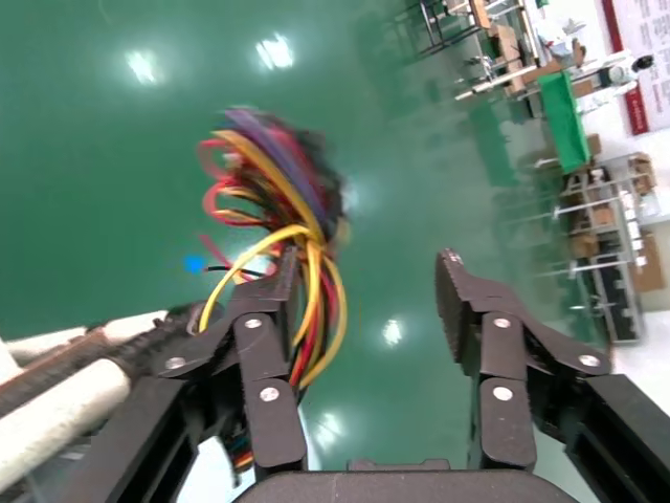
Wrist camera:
Which one is deeper in the image, point (176, 176) or point (8, 236)?
Answer: That would be point (176, 176).
Please report the distance between the lens and point (28, 119). A rough figure will do.
Answer: 4ft, roughly.
camera distance: point (90, 21) less than point (669, 311)?
Answer: Yes
Give the depth of point (172, 153) relative to the camera. A rough figure will do.
Answer: Roughly 5ft from the viewpoint.
Estimate, in the real 3D scene, the distance from point (140, 31) to point (28, 119). A rough figure will do.
Answer: Approximately 2ft.
Length of the straight line joining point (669, 311) and point (90, 21)? A rough figure will do.
Answer: 29ft or so.
